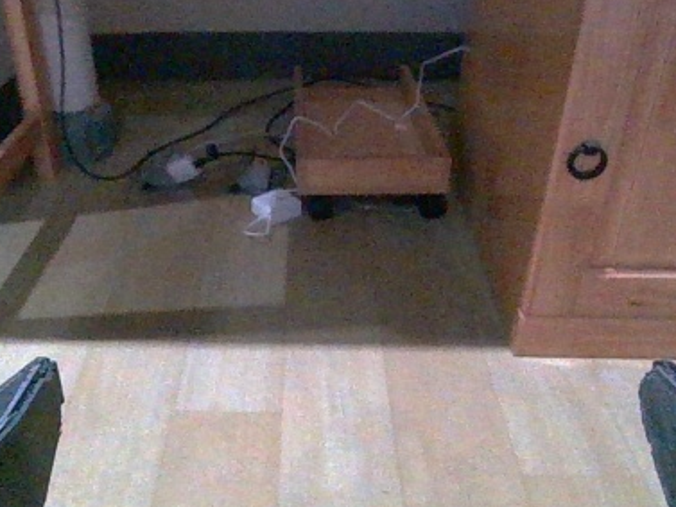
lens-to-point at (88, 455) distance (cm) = 76.7
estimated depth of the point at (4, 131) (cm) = 121.8
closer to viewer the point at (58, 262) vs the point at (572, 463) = point at (572, 463)
